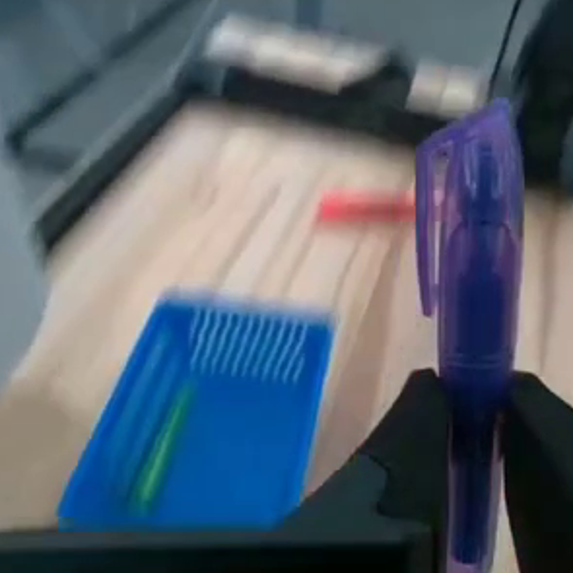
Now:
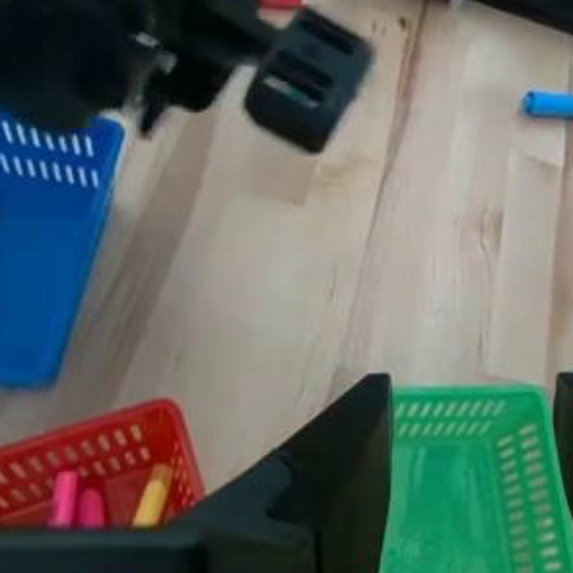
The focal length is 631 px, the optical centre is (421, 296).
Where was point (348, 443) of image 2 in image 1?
on the gripper
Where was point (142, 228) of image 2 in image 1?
[337, 416]
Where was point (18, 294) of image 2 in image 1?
[238, 480]
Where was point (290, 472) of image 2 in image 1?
on the gripper
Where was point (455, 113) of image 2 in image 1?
out of view
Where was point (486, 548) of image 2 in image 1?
out of view
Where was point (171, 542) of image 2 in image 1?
on the gripper
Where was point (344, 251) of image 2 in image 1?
hidden
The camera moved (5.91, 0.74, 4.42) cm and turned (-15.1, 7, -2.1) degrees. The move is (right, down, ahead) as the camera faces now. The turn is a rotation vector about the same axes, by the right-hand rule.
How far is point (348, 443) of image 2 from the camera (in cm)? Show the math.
Match in image 1: it moves with the camera, so can't triangulate
Depth ≈ 7.7 cm
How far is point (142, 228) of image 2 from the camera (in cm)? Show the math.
Match in image 1: (337, 416)
Lens distortion: small
Without the rotation = (337, 416) rotated by (15.1, -7, 2.1) degrees = (257, 244)
Disparity in x = 257 − 142 = 115 px
Pixels from centre = 257 − 421 = -164 px
Depth = (focal length × move right − pixels from centre × move ahead) ÷ disparity = (631 × 5.91 − (-164) × 4.42) ÷ 115 = (3729.21 − (-724.88)) ÷ 115 = 4454.09 ÷ 115 = 38.7 cm
